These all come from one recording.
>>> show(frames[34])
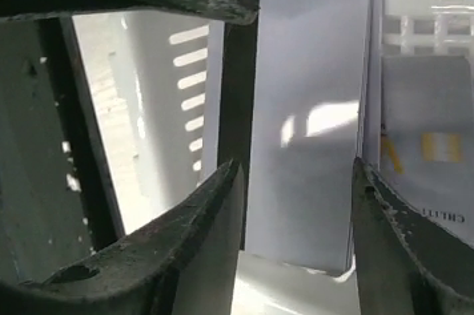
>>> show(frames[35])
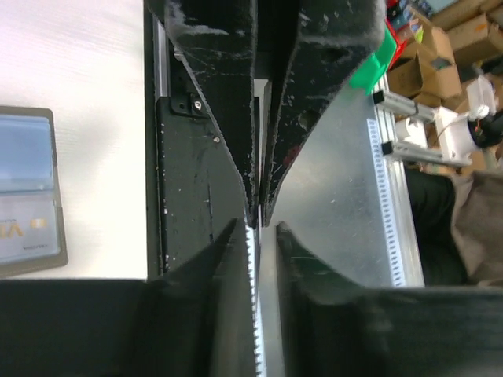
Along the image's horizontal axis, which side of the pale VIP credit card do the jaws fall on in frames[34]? left
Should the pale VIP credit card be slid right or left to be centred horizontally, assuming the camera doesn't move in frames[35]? right
